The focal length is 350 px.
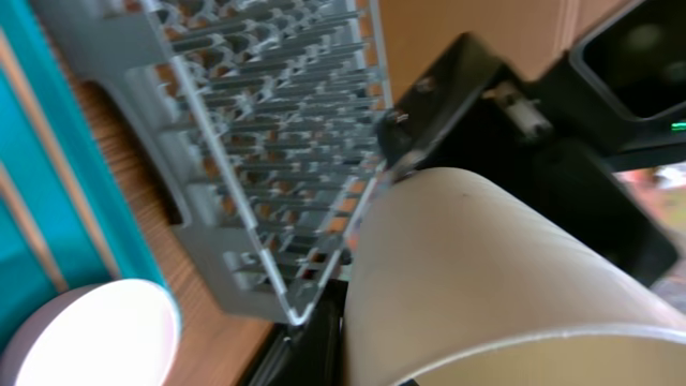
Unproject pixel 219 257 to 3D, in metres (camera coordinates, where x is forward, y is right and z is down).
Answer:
(0.365, -0.132, 0.067)

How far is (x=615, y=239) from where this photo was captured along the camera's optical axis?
0.15 metres

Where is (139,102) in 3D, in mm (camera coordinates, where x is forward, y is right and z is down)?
(270, -160, -72)

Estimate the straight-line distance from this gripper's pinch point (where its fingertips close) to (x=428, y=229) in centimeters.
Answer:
3.4

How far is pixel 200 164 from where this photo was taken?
303 mm

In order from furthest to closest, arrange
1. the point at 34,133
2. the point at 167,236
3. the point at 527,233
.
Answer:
the point at 167,236
the point at 34,133
the point at 527,233

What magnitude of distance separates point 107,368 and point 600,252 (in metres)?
0.37

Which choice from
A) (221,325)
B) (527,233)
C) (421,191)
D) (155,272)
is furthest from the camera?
(221,325)

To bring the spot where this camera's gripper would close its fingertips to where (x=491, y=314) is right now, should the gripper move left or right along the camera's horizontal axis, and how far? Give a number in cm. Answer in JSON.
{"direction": "right", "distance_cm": 2.7}

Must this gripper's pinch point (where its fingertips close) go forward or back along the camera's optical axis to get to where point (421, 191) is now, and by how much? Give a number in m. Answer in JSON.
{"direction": "forward", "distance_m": 0.025}

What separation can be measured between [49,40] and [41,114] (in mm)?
55

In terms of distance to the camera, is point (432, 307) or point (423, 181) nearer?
point (432, 307)

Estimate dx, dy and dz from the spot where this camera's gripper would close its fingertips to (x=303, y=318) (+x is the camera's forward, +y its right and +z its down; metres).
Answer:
(0.319, -0.048, 0.115)

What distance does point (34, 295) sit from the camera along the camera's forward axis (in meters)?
0.25

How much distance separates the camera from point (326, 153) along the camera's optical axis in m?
0.54

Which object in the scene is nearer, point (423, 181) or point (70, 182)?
point (423, 181)

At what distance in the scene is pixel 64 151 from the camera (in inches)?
10.36

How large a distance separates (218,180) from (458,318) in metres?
0.28

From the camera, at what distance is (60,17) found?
24.2 cm

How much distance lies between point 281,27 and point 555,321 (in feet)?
1.72

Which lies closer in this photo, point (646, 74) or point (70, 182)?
point (646, 74)

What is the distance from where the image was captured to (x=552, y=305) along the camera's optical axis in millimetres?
62

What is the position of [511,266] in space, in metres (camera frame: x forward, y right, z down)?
(0.073, 0.035, 0.015)

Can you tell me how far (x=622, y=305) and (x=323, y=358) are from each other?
2.13 inches

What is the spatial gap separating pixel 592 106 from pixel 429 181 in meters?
0.09

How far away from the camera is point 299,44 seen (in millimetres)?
493

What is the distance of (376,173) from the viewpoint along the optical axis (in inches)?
24.57
